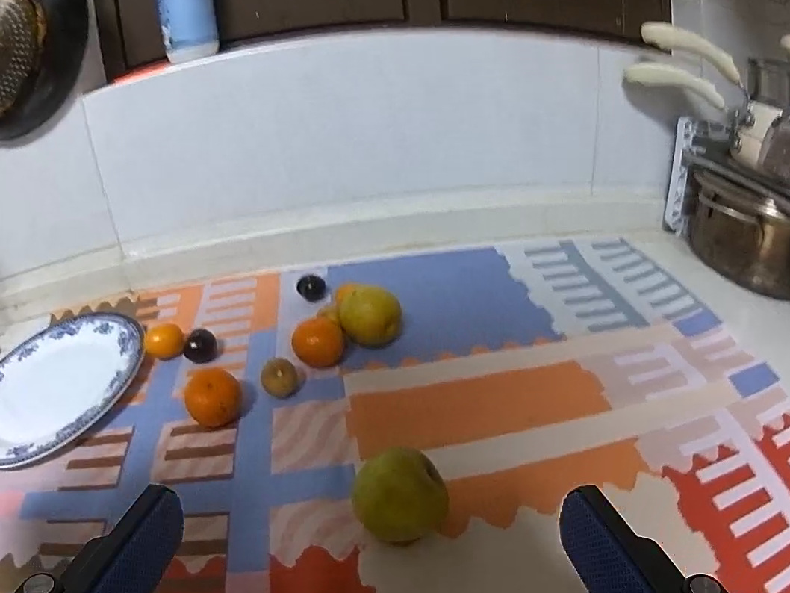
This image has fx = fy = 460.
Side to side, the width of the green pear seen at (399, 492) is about 5 centimetres.
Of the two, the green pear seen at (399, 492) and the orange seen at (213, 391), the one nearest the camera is the green pear.
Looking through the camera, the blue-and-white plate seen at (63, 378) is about 37 centimetres away.
